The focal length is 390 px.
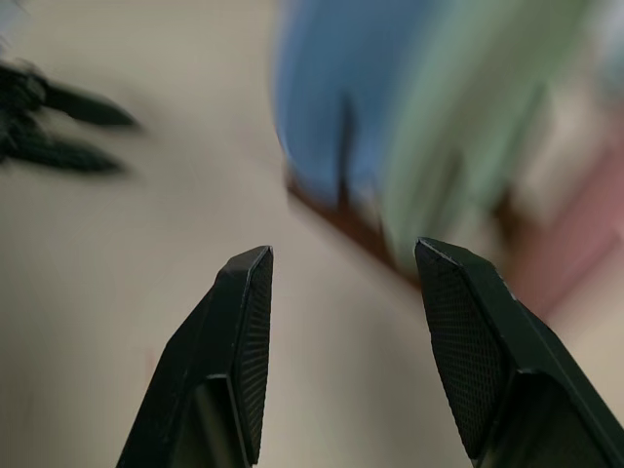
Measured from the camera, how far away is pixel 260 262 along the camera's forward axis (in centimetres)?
8.5

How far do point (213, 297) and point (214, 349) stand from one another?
0.012 m

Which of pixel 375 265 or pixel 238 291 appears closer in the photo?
pixel 238 291

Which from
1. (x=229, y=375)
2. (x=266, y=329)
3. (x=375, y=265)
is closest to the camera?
(x=229, y=375)

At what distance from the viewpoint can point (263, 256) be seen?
8.9 centimetres

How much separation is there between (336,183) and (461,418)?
204mm

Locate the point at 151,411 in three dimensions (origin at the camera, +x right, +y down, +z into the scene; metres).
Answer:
(-0.023, 0.026, 0.056)

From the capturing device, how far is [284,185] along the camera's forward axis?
0.975 feet

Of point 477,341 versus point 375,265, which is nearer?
point 477,341

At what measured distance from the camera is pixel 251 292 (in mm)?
74

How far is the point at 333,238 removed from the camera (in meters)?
0.267

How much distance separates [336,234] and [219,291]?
0.656ft

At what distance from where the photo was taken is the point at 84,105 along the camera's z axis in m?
0.309

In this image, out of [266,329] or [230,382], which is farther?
[266,329]

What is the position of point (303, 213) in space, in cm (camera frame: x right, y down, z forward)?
(-0.3, -1.5, 28.1)

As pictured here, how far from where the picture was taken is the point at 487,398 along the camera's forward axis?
64mm

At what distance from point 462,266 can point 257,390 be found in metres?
0.047

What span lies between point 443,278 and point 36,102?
0.322 meters

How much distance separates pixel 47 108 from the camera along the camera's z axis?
29.5 centimetres

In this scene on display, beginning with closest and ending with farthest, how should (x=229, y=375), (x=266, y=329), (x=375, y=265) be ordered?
(x=229, y=375), (x=266, y=329), (x=375, y=265)

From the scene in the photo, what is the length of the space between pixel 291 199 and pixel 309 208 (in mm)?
16

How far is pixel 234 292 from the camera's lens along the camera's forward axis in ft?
0.236

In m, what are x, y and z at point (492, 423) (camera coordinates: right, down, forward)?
(0.031, 0.031, 0.063)
